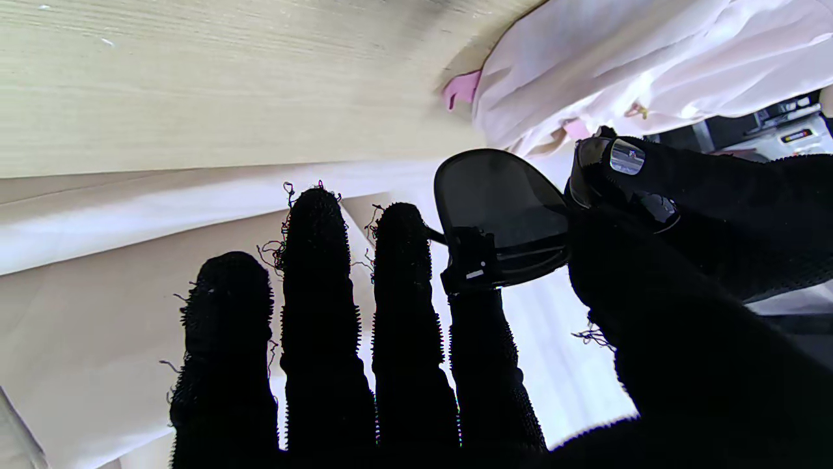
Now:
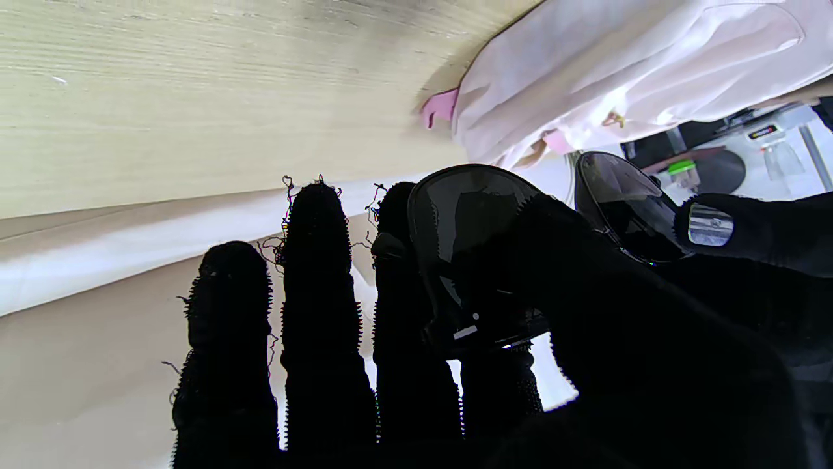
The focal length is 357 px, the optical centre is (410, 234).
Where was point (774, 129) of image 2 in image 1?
[809, 133]
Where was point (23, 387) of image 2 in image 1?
[60, 332]
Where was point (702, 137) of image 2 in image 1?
[732, 138]
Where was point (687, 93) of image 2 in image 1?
[714, 86]
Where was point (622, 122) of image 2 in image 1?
[645, 114]
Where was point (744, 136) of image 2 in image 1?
[776, 139]
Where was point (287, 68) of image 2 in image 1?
[316, 41]
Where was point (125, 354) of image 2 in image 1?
[153, 309]
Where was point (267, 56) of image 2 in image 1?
[298, 28]
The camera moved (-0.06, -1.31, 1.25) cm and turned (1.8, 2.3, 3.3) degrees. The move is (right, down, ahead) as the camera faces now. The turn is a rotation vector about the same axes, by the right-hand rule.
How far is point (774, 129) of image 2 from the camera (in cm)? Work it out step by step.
In image 1: (809, 133)
Lens distortion: too large to triangulate
Depth by eye ≈ 198.8 cm
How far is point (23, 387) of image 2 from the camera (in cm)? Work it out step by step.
In image 1: (60, 332)
Lens distortion: too large to triangulate
Depth by eye ≈ 33.6 cm
